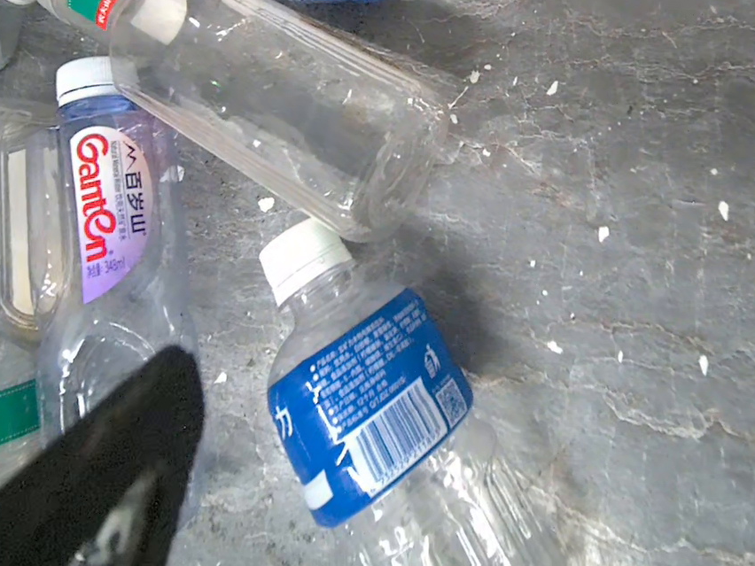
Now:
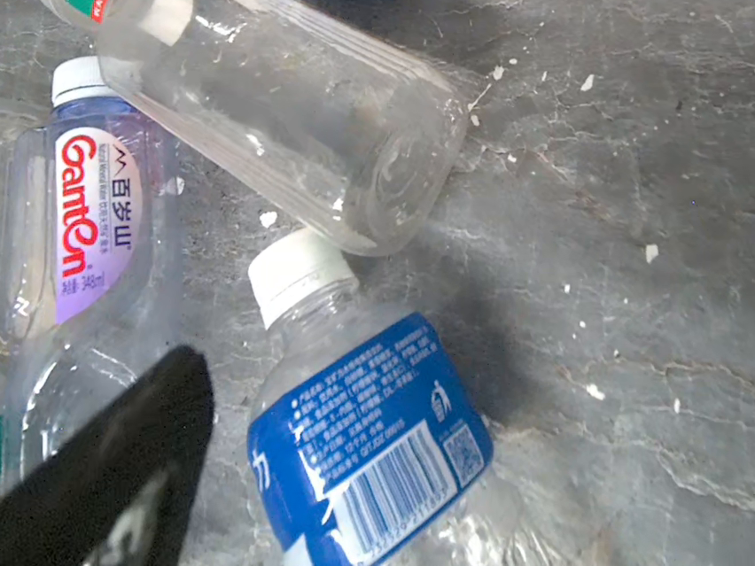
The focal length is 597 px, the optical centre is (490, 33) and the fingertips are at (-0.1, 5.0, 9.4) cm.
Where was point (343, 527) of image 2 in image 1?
[357, 463]
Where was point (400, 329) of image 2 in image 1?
[396, 303]
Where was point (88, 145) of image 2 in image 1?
[100, 143]
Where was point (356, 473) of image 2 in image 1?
[367, 421]
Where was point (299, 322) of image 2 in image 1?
[305, 298]
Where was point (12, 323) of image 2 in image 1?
[40, 303]
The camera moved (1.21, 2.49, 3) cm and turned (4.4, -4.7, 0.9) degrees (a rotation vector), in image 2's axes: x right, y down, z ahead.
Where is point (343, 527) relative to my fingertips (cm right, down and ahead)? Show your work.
Match in image 1: (357, 463)
Lens distortion: small
Without the rotation = (357, 463) rotated by (-4.4, 4.7, -0.9) degrees = (409, 531)
Shift in x = 409 − 343 = 66 px
Pixels from centre = 409 − 490 = -81 px
Depth = (focal length × move right − pixels from centre × move ahead) ÷ shift = (597 × 1.21 − (-81) × 3) ÷ 66 = (722.37 − (-243)) ÷ 66 = 965.37 ÷ 66 = 14.6 cm
Right of the camera ≈ -3.6 cm
Down from the camera ≈ 11.3 cm
From the fingertips = (right, down, depth) − fingertips = (-3.6, 11.3, 14.6) − (-0.1, 5.0, 9.4) = (-3.5, 6.3, 5.2) cm
Between the fingers? no
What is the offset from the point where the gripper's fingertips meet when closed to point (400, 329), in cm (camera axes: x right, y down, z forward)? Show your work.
Match in image 1: (396, 303)
Lens distortion: small
Without the rotation = (396, 303) rotated by (-4.4, 4.7, -0.9) degrees = (448, 359)
Shift in x = 448 − 400 = 48 px
Pixels from centre = 448 − 490 = -42 px
Depth = (focal length × move right − pixels from centre × move ahead) ÷ shift = (597 × 1.21 − (-42) × 3) ÷ 48 = (722.37 − (-126)) ÷ 48 = 848.37 ÷ 48 = 17.7 cm
Right of the camera ≈ -2.7 cm
Down from the camera ≈ 8.2 cm
From the fingertips = (right, down, depth) − fingertips = (-2.7, 8.2, 17.7) − (-0.1, 5.0, 9.4) = (-2.6, 3.2, 8.3) cm
Between the fingers? no
